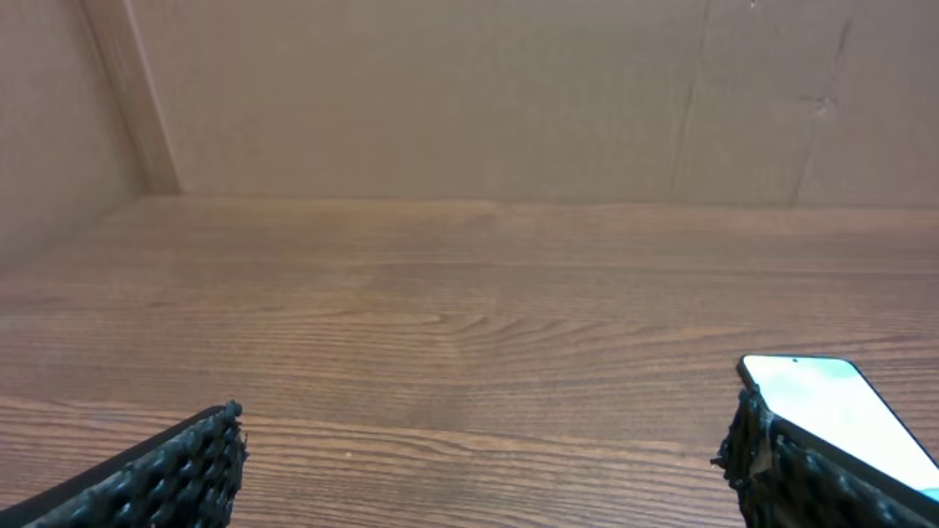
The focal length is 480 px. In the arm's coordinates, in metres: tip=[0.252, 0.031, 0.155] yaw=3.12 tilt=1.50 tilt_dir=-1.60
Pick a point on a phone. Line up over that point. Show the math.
Phone: at (819, 395)
Spot straight below the gripper: below the image
Gap right in the image: about 0.228 m
Gap up in the image: about 0.159 m
Image right, in the arm's axes = (cos(yaw), sin(yaw)) = (cos(3.12), sin(3.12)) = (-1.000, 0.022)
Image up, in the arm's axes = (-sin(yaw), cos(yaw)) = (-0.022, -1.000)
Move = gap right * image right + gap up * image up = 0.228 * (-1.000, 0.022) + 0.159 * (-0.022, -1.000) = (-0.231, -0.154) m
Goal = tip + move = (0.252, 0.031) + (-0.231, -0.154) = (0.021, -0.123) m
Length of the move = sqrt((-0.231)^2 + (-0.154)^2) = 0.278 m
Lined up to begin with (within 0.02 m)? 0.278 >= 0.02, so no
